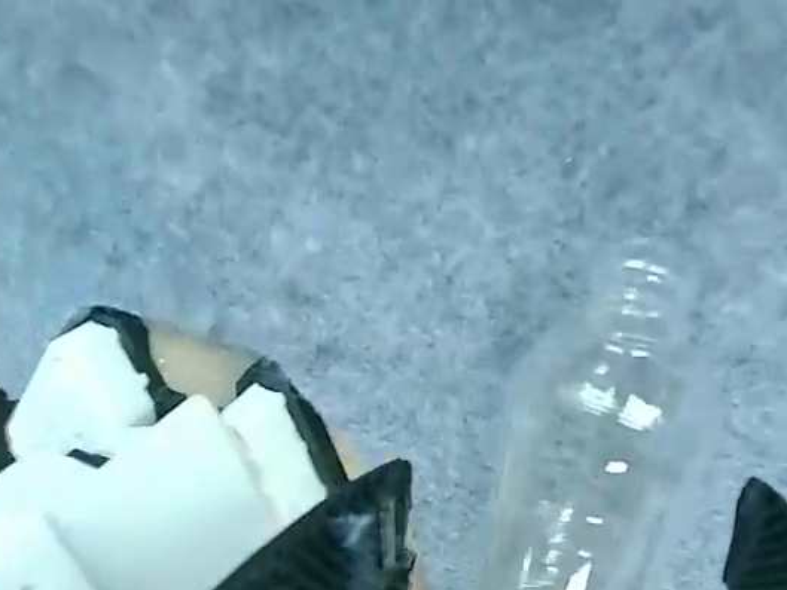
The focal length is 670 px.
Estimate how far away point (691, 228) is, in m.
0.135
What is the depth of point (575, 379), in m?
0.159
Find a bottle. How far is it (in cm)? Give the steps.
Location: (609, 409)
Opposite edges: (503, 463), (680, 492)
Size in the image = √((680 − 503)² + (492 − 463)²) = 179 px
Actual size ≈ 4.5 cm
Depth = focal length × actual size ÷ size in the image = 670 × 4.5 ÷ 179 = 16.8 cm
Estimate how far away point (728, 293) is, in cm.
13.9
